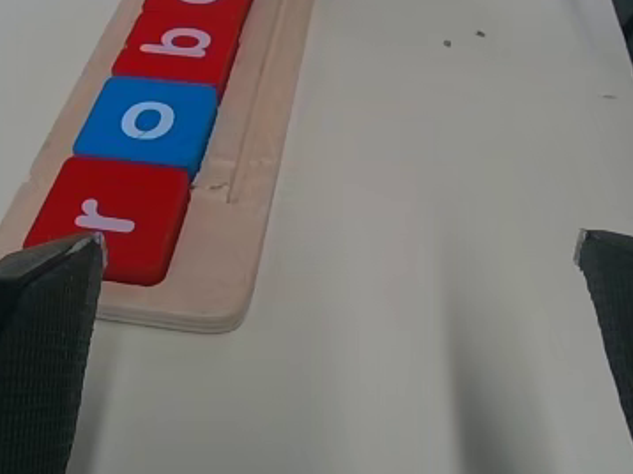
**Would you mind estimating how wide the blue block at (x=147, y=119) is?**
35 millimeters

**Where along the depth axis is the blue block at (x=147, y=119), counting from the camera?**
205 millimeters

